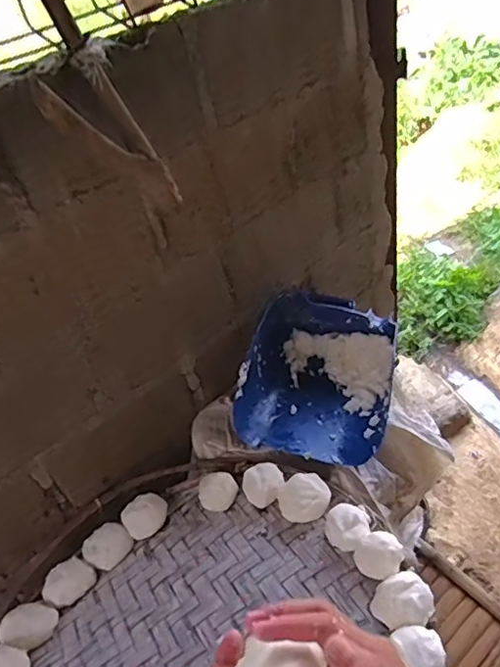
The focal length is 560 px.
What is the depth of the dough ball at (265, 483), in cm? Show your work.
Edge pixels: (262, 462), (262, 509)
Physical size ≈ 8.6 cm
Size in the image = 509 − 462 = 47 px
Depth = focal length × physical size ÷ size in the image = 560 × 8.6 ÷ 47 = 102.5 cm
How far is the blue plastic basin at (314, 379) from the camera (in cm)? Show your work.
Edge pixels: (335, 297), (302, 458)
Physical size ≈ 33.0 cm
Size in the image = √((335 − 302)² + (458 − 297)²) = 164 px
Depth = focal length × physical size ÷ size in the image = 560 × 33.0 ÷ 164 = 112.7 cm
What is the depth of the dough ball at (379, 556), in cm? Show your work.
Edge pixels: (352, 555), (405, 555)
Physical size ≈ 8.6 cm
Size in the image = 405 − 352 = 53 px
Depth = focal length × physical size ÷ size in the image = 560 × 8.6 ÷ 53 = 90.9 cm
